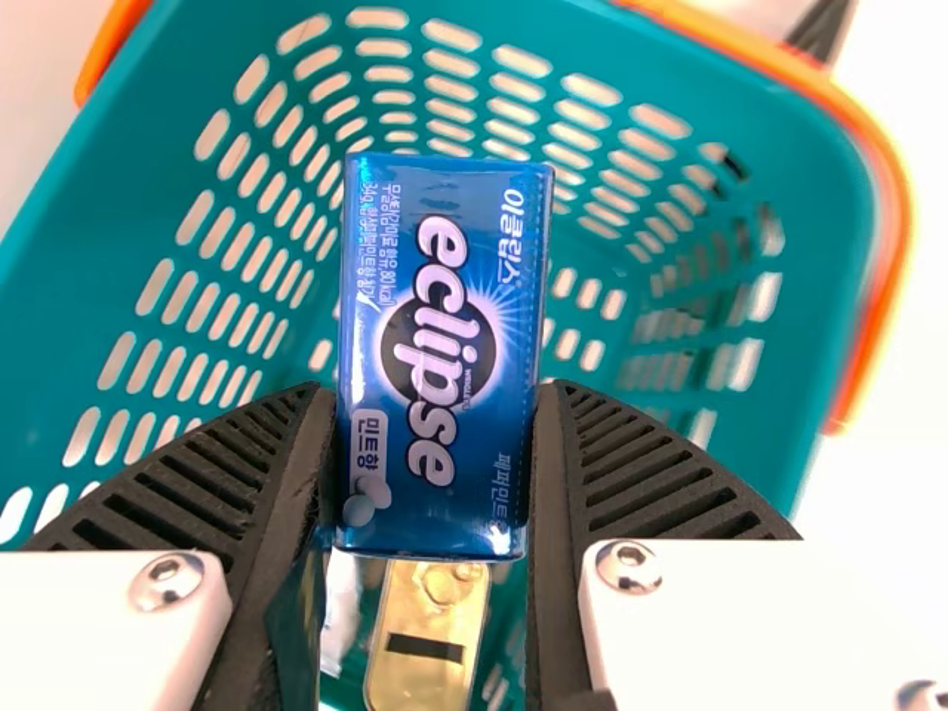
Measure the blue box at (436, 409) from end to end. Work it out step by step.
Real size ≈ 7.6 cm
Endpoints: (429, 557), (449, 158)
Size in the image = √((449 - 429)² + (557 - 158)²) = 400 px
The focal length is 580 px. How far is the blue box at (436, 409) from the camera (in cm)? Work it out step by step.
Distance = focal length × real size / size in the image = 580 × 7.6 / 400 = 11.0 cm
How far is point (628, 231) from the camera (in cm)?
34.4
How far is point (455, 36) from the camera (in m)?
0.258
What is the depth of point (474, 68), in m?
0.274
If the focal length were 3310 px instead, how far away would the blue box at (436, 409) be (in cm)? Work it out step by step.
Distance = focal length × real size / size in the image = 3310 × 7.6 / 400 = 62.9 cm
